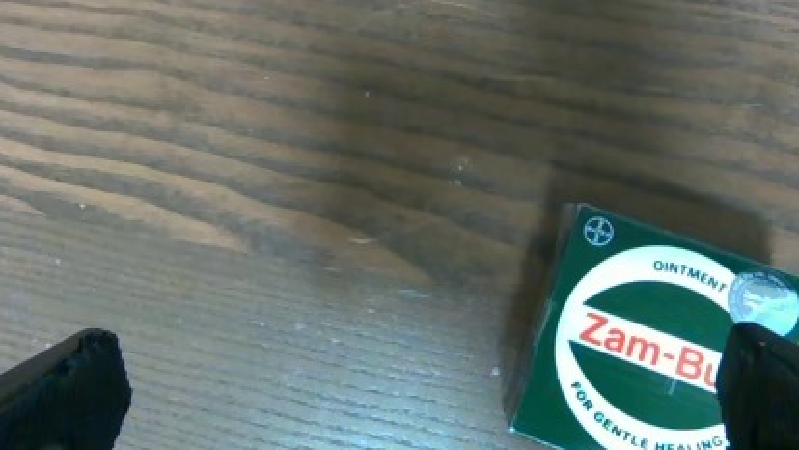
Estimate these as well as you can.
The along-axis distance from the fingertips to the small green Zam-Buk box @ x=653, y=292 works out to 2.3 inches.
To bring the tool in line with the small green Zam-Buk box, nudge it right.
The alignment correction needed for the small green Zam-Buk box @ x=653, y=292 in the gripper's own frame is 2.6 inches right and 1.4 inches down.
